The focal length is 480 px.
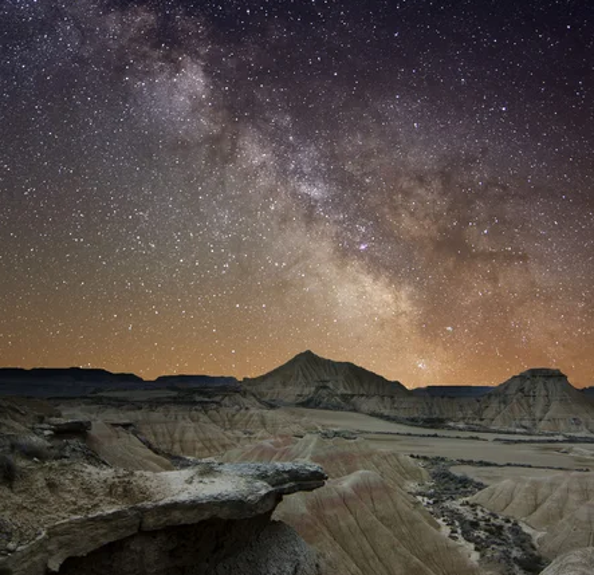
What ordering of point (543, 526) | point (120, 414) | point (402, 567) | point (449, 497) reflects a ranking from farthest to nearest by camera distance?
1. point (120, 414)
2. point (449, 497)
3. point (543, 526)
4. point (402, 567)

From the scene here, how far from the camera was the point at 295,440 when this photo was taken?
52100mm

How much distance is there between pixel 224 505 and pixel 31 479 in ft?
10.8

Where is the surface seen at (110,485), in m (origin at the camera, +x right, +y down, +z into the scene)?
(-3.26, 3.50, 8.16)

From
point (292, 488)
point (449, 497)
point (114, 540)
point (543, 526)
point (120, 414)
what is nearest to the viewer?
point (114, 540)

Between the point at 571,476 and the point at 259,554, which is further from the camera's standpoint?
the point at 571,476

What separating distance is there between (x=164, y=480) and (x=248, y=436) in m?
66.5

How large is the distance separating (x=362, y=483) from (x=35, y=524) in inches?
880

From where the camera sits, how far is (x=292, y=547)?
33.2ft

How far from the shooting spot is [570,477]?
43.2 metres

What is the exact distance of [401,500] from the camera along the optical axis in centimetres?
2689

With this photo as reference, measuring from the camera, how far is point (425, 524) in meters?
26.1

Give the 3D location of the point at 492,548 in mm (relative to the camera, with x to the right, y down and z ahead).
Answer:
(13470, 18141, 32501)

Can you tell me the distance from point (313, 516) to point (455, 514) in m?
25.4

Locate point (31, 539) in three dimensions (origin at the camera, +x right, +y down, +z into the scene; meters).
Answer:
(-3.65, 3.48, 6.38)

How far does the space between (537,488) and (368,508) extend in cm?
2799

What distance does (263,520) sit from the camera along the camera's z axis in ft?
33.6

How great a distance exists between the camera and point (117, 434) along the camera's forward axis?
38.6m

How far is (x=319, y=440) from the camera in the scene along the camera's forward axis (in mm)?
44853

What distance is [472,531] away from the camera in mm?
36606

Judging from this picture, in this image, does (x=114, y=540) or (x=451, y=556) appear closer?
(x=114, y=540)

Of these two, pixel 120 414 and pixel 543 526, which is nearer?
pixel 543 526

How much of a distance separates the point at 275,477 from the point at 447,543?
19.6m
